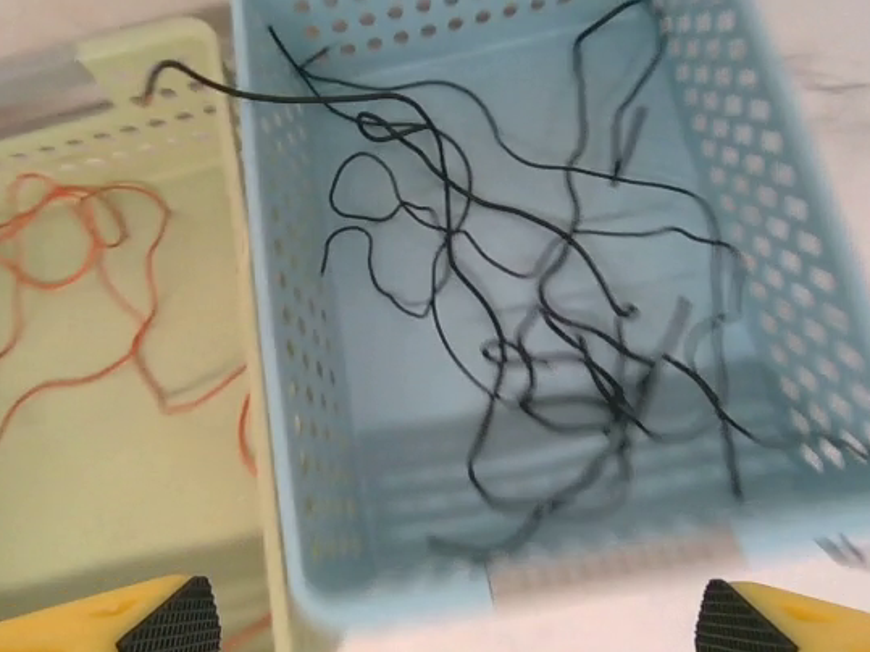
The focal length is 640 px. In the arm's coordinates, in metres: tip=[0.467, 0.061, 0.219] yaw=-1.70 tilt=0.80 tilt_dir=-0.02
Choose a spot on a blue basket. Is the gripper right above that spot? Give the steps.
Blue basket: at (370, 418)
Where the gripper would land: (500, 599)
Error right in the picture: about -0.065 m
Error up in the picture: about 0.080 m
Picture right, in the arm's axes = (cos(yaw), sin(yaw)) = (cos(-1.70), sin(-1.70)) = (-0.129, -0.992)
Picture up, in the arm's axes = (-sin(yaw), cos(yaw)) = (0.992, -0.129)
Move = error right * picture right + error up * picture up = -0.065 * (-0.129, -0.992) + 0.080 * (0.992, -0.129) = (0.088, 0.054) m
New position = tip + move = (0.467, 0.061) + (0.088, 0.054) = (0.555, 0.115) m
Distance to move = sqrt(0.088^2 + 0.054^2) = 0.103 m
Lined up (within 0.02 m)? 0.103 >= 0.02, so no
